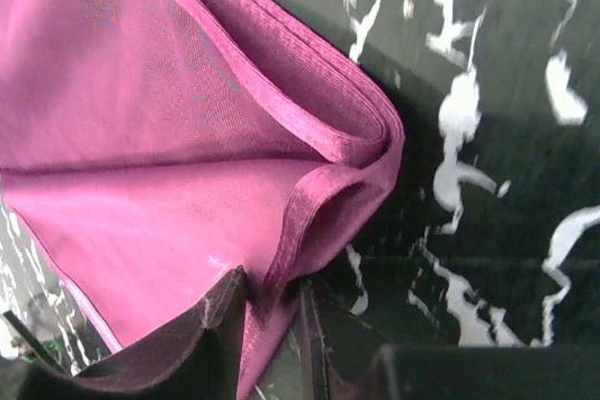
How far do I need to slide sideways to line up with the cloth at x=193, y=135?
0.025 metres left.
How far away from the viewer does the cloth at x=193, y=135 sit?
0.159 metres.
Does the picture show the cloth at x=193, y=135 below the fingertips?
No.
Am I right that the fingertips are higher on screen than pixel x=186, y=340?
Yes.
